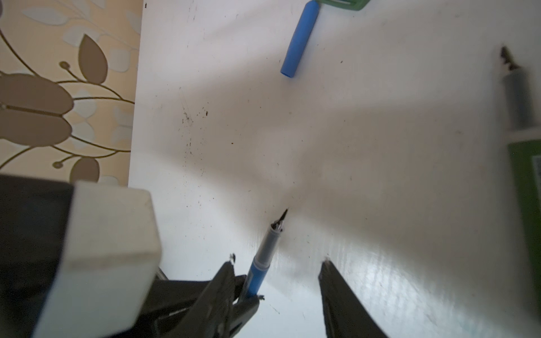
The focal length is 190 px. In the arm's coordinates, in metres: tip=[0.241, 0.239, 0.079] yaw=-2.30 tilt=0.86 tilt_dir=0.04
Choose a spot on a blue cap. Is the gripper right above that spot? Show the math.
Blue cap: at (300, 41)
Where the gripper would land: (332, 240)
Error right in the picture ≈ -0.017 m
Error up in the picture ≈ 0.159 m
Picture right, in the arm's axes = (cos(yaw), sin(yaw)) = (cos(-2.30), sin(-2.30)) = (-0.666, -0.746)
Picture up, in the arm's axes = (-sin(yaw), cos(yaw)) = (0.746, -0.666)
Move = error right · picture right + error up · picture up = -0.017 · (-0.666, -0.746) + 0.159 · (0.746, -0.666) = (0.130, -0.093) m
Goal = tip + move = (0.241, 0.239) + (0.130, -0.093) = (0.371, 0.146) m
Length of the move = √(0.130² + (-0.093)²) = 0.160 m
Lined up (within 0.02 m)? 0.160 ≥ 0.02, so no
